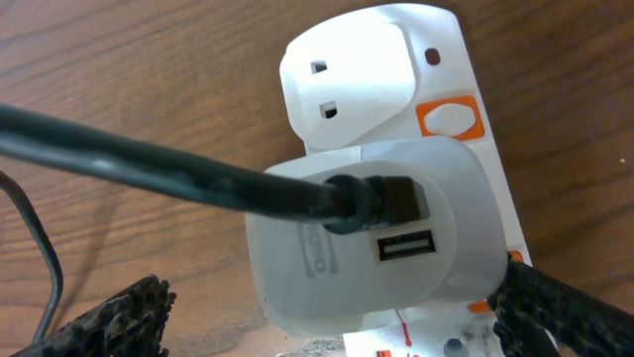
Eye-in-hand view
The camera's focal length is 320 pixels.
Laterally, the white adapter located at (335, 281) lies away from the gripper tips by 0.006 m right.
On the wrist cam picture, the white adapter located at (335, 281) is away from where the fingers aim, vertically, by 0.014 m up.
